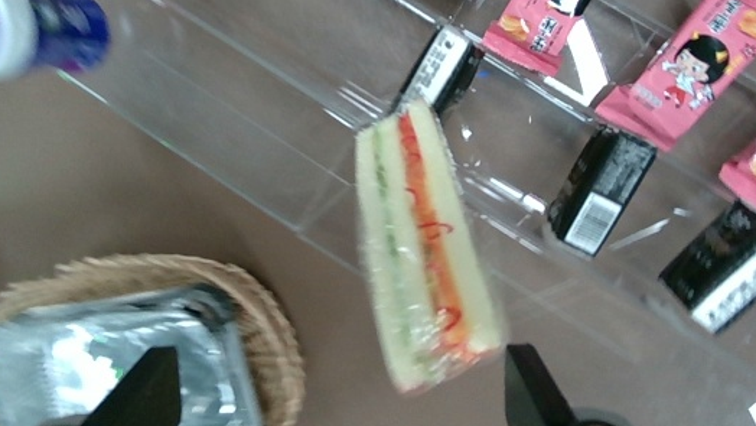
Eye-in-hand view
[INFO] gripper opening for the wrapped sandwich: 2 inches
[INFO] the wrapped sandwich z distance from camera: 10 inches
